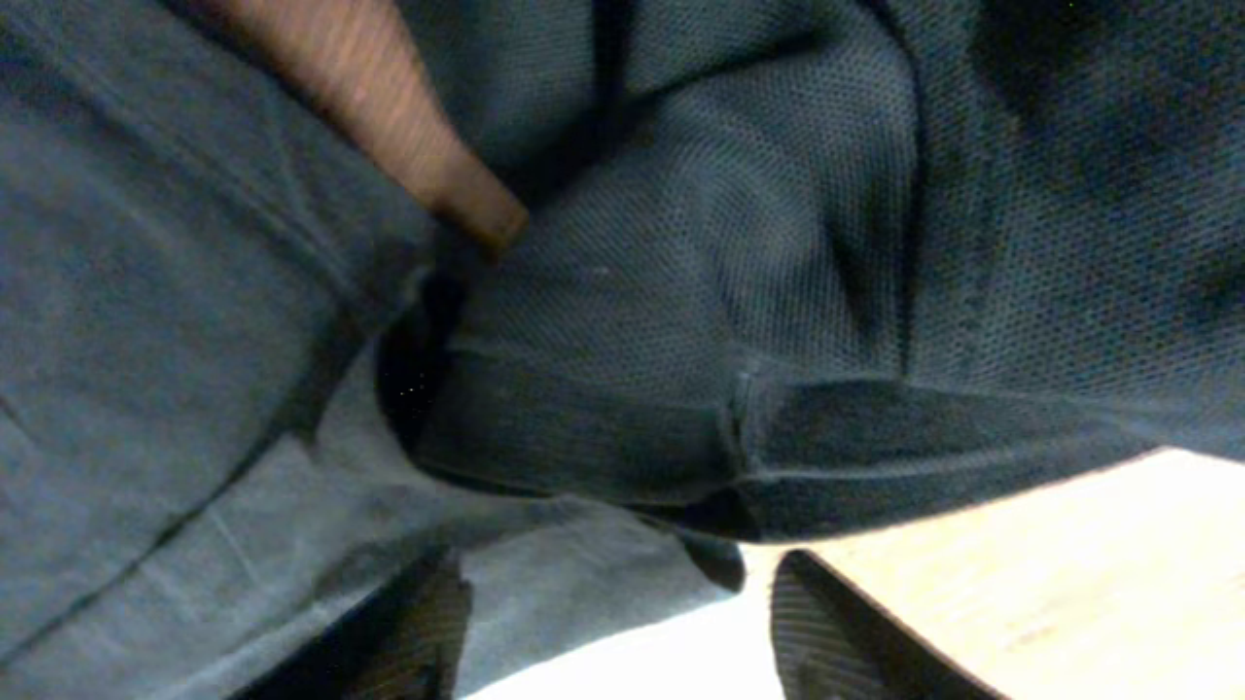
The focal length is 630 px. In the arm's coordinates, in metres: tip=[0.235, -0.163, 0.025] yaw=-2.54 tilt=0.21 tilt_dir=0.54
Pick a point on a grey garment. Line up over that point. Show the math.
Grey garment: at (222, 504)
Where the gripper would land: (653, 457)
Error right in the picture ≈ -0.107 m
Error up in the picture ≈ -0.029 m
Picture right, in the arm's axes = (cos(yaw), sin(yaw)) = (cos(-2.54), sin(-2.54)) = (-0.824, -0.566)
Picture up, in the arm's axes = (-sin(yaw), cos(yaw)) = (0.566, -0.824)
Move = error right * picture right + error up * picture up = -0.107 * (-0.824, -0.566) + (-0.029) * (0.566, -0.824) = (0.072, 0.084) m
Target = tip + move = (0.235, -0.163) + (0.072, 0.084) = (0.307, -0.079) m
Length of the move = sqrt(0.072^2 + 0.084^2) = 0.111 m
Lined up to begin with (within 0.02 m)? 0.111 >= 0.02, so no
